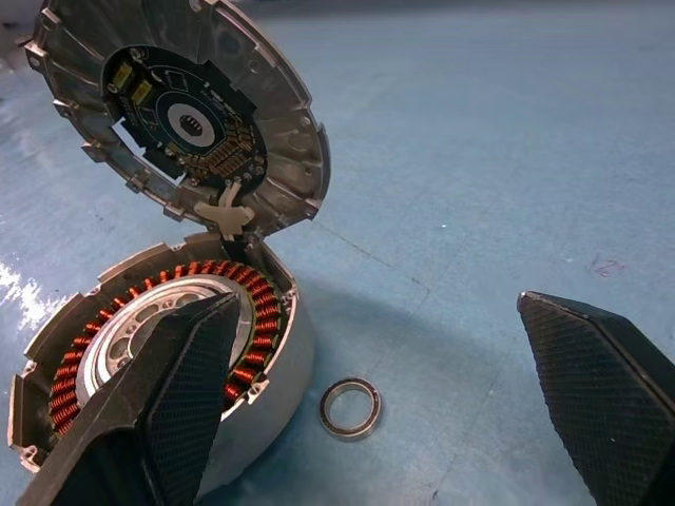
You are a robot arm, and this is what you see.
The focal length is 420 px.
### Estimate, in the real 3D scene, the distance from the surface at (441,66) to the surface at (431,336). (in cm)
25.9 cm.

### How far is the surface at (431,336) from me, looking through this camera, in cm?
15.2 cm.

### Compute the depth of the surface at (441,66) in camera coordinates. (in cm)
33.2 cm.

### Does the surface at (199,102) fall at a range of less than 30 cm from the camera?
Yes.

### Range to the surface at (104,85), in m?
0.123 m.

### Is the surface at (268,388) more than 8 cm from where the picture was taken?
Yes.

